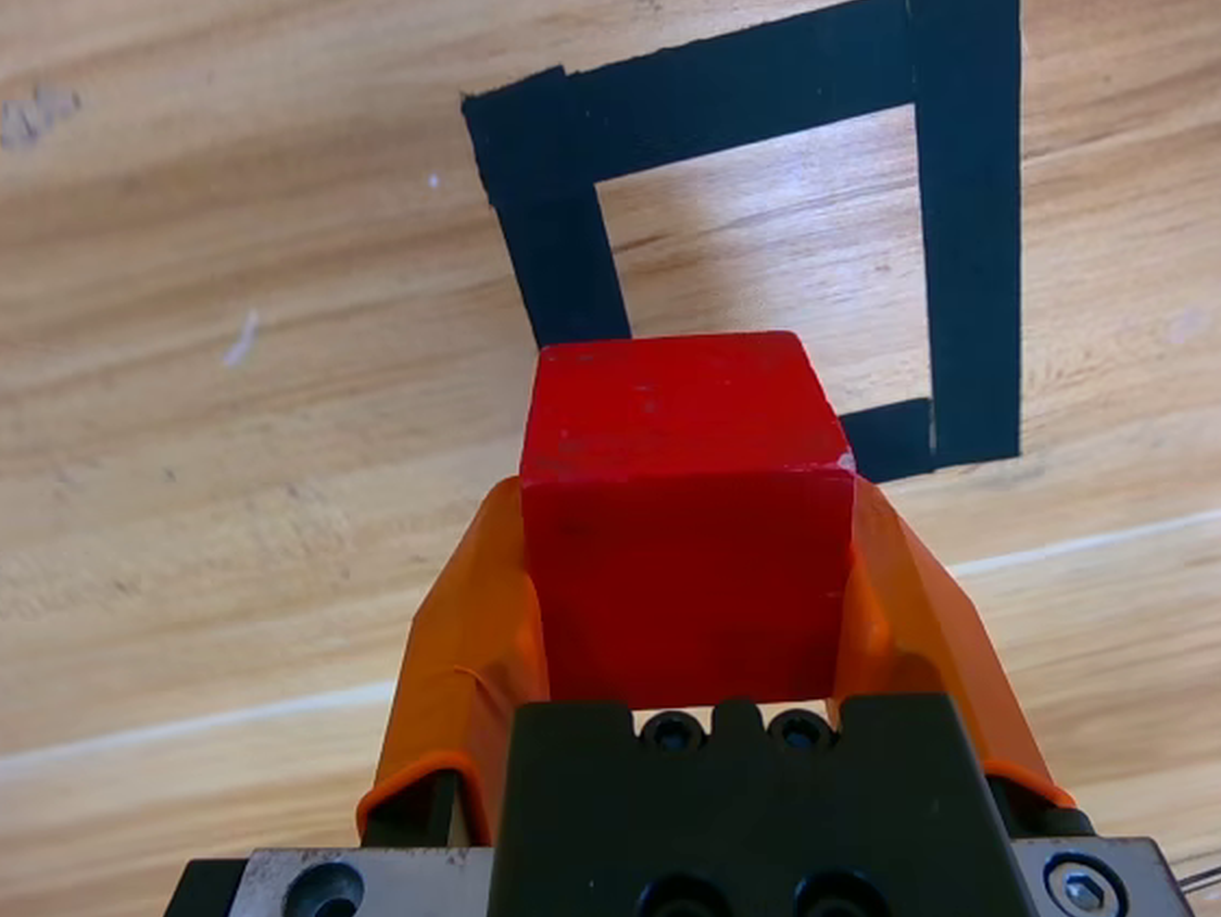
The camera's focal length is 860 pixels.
The red cube measures 4.1cm across.
The red cube appears at a camera distance of 10.5cm.
